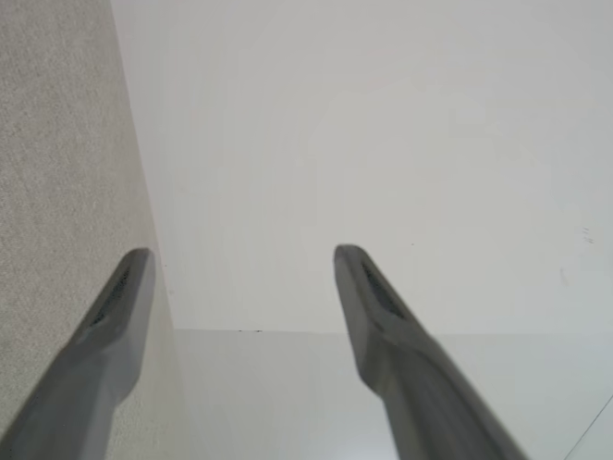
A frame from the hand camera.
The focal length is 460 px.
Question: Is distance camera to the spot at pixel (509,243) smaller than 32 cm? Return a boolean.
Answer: false

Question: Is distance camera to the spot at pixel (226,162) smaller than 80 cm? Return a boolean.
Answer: true

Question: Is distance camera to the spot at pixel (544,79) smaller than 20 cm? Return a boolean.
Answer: false

